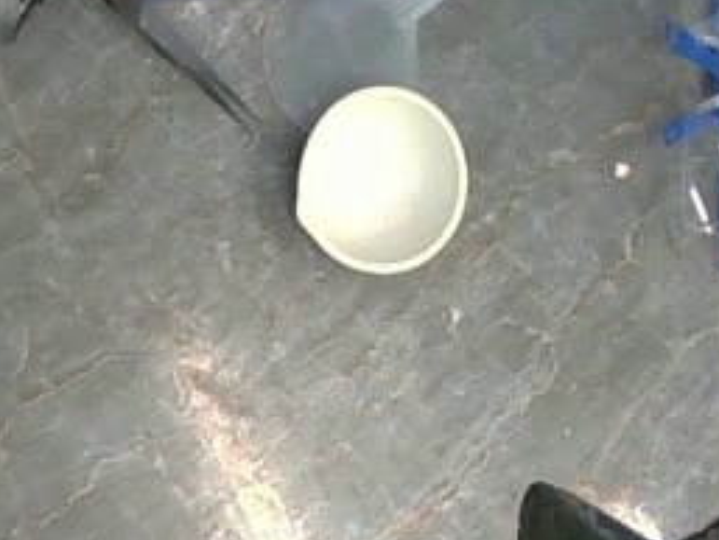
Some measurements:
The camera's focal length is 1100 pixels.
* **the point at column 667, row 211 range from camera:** 47.4 cm.
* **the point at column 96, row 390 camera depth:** 36.7 cm.
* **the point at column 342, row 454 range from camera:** 40.2 cm.
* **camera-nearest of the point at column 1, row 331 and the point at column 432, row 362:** The point at column 1, row 331.
